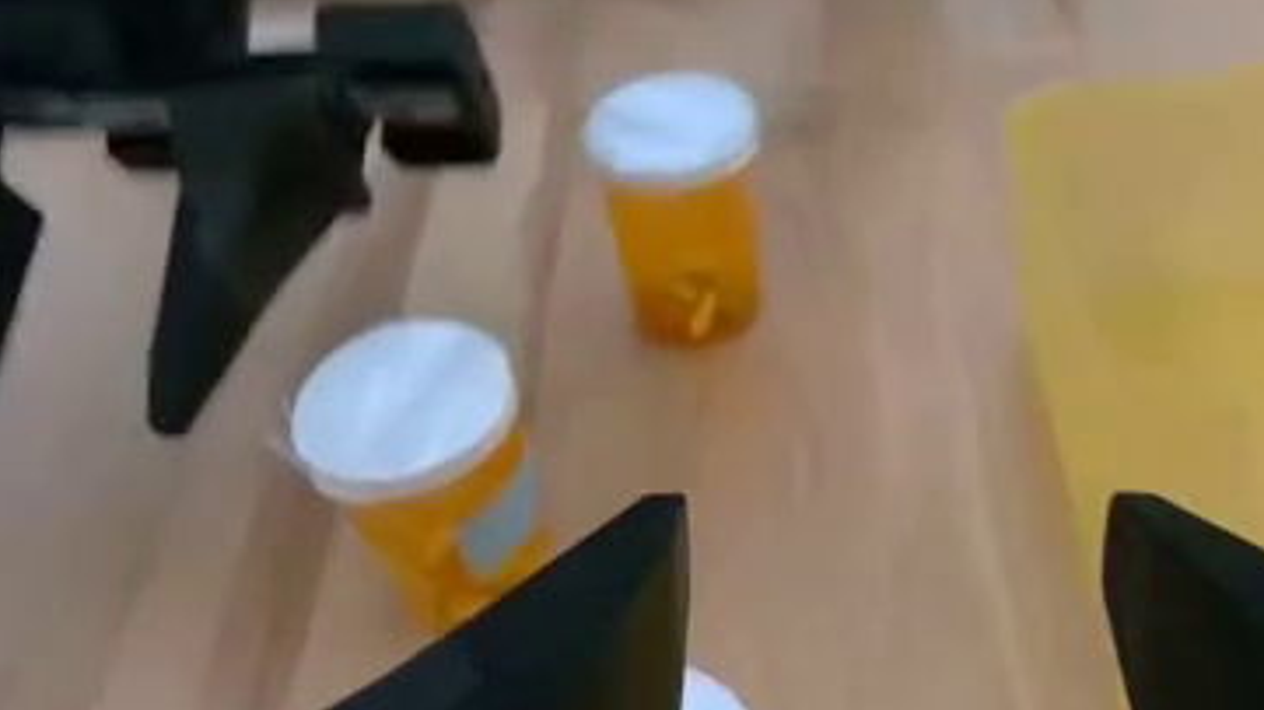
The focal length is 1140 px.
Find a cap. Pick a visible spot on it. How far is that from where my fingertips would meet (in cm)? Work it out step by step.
Where the fingertips would meet: at (896, 535), depth: about 10.9 cm
Cap: at (404, 410), depth: about 23.2 cm
Ahead = object depth - fingertip depth = 23.2 - 10.9 = 12.3 cm
Right of the fingertips: about -8.9 cm
Down from the fingertips: about -0.4 cm
Distance = sqrt(ahead^2 + right^2 + down^2) = sqrt(12.3^2 + (-8.9)^2 + (-0.4)^2) = 15.2 cm
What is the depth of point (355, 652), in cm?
26.7
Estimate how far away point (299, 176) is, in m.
0.27
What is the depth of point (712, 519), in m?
0.29
